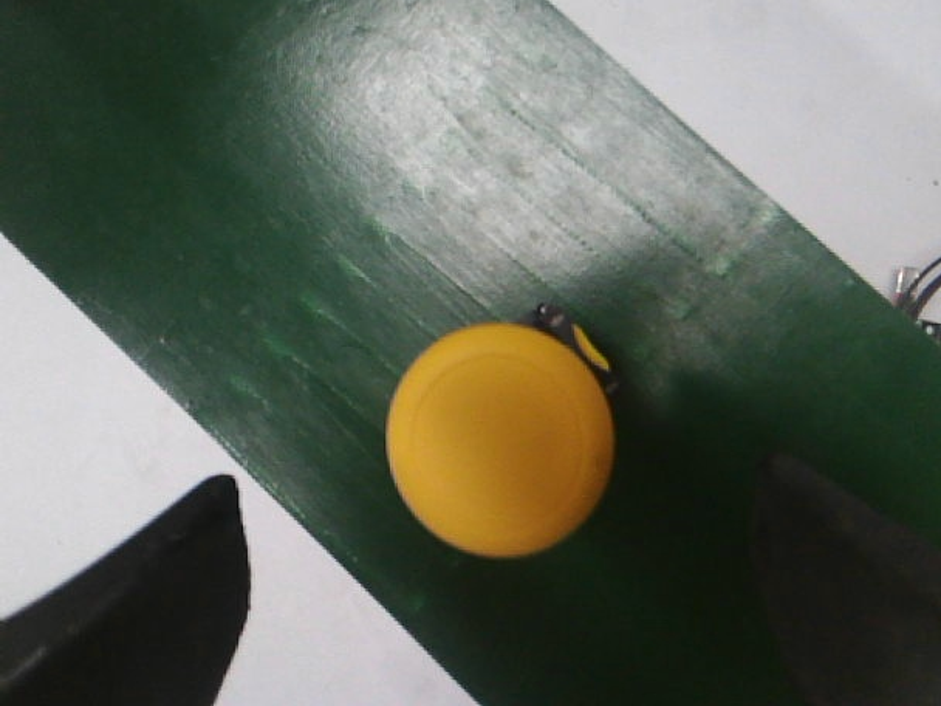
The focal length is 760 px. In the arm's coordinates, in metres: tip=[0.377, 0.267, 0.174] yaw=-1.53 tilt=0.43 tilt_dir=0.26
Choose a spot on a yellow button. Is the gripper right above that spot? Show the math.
Yellow button: at (500, 438)
Where the gripper would land: (511, 509)
Offset right in the image ≈ -0.002 m
Offset up in the image ≈ 0.012 m
Image right, in the arm's axes = (cos(yaw), sin(yaw)) = (cos(-1.53), sin(-1.53)) = (0.041, -0.999)
Image up, in the arm's axes = (-sin(yaw), cos(yaw)) = (0.999, 0.041)
Move = offset right · image right + offset up · image up = -0.002 · (0.041, -0.999) + 0.012 · (0.999, 0.041) = (0.012, 0.002) m
New position = tip + move = (0.377, 0.267) + (0.012, 0.002) = (0.389, 0.269) m
Distance to move = √(0.012² + 0.002²) = 0.012 m
Lined up (within 0.02 m)? 0.012 < 0.02, so yes
